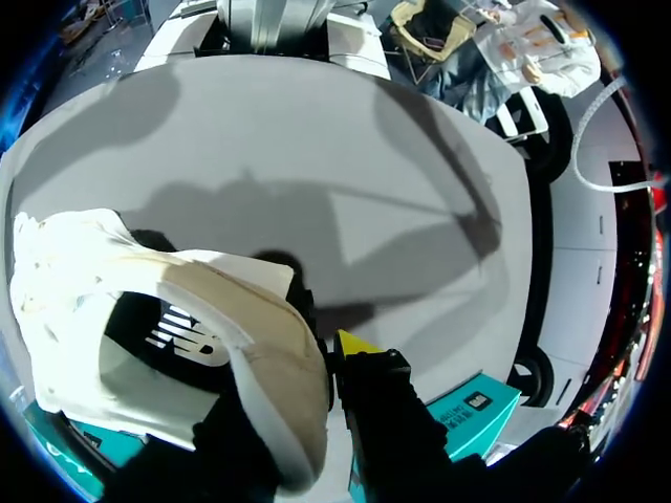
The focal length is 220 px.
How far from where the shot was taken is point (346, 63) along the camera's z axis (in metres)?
0.497

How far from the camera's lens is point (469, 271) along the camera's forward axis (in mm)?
356

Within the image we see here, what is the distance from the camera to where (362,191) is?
0.909ft

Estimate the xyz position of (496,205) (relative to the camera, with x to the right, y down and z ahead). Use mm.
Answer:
(381, -102, 391)

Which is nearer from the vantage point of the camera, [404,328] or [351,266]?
[351,266]

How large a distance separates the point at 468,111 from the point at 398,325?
1.289 metres

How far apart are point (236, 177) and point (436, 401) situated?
21.12 inches

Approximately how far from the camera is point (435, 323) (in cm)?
33.1

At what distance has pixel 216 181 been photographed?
220mm

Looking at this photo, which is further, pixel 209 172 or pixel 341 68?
pixel 341 68

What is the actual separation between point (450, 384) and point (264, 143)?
55.3 centimetres

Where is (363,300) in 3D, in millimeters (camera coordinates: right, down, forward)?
(45, 64, 283)

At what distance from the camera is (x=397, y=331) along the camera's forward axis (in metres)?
0.304

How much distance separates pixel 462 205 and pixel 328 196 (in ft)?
0.846

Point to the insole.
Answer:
(173, 335)

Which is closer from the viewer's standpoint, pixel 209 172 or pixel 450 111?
pixel 209 172

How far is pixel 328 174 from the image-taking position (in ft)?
0.859

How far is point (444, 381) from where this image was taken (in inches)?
13.95
